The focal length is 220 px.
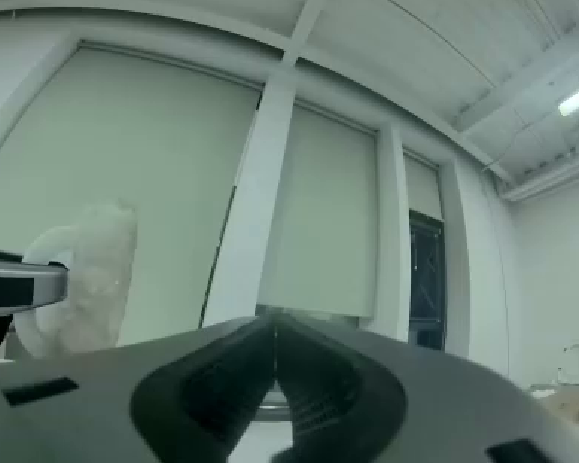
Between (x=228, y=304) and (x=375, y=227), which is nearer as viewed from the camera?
(x=228, y=304)

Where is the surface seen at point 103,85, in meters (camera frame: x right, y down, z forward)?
(-1.225, -0.926, 1.006)

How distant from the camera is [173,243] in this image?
1.03 meters

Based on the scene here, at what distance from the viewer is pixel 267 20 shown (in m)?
1.15

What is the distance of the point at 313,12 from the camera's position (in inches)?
38.72

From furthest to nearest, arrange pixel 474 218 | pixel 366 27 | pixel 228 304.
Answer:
pixel 474 218 > pixel 366 27 > pixel 228 304

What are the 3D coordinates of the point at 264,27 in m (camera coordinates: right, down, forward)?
(-0.158, -1.347, 1.125)

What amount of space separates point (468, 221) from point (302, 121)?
168.8cm

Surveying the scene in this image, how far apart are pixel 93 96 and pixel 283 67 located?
1.31 meters

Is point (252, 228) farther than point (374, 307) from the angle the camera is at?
No

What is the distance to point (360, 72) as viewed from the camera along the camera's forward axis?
1.34m

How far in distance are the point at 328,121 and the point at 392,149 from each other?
21.41 inches

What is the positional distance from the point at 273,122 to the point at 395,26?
114.1 cm

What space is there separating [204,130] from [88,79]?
3.125ft

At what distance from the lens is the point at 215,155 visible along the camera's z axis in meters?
1.21

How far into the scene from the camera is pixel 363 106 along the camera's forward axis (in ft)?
5.03

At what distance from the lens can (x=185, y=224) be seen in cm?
107.1

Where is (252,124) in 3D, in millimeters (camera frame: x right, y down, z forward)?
(-243, -700, 1346)

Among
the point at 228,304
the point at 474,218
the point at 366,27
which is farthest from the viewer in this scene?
the point at 474,218

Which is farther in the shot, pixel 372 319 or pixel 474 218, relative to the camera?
pixel 474 218

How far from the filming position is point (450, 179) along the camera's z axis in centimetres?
189.5

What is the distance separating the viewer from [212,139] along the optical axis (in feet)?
4.01

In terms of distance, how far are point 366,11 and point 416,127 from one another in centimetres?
106.0
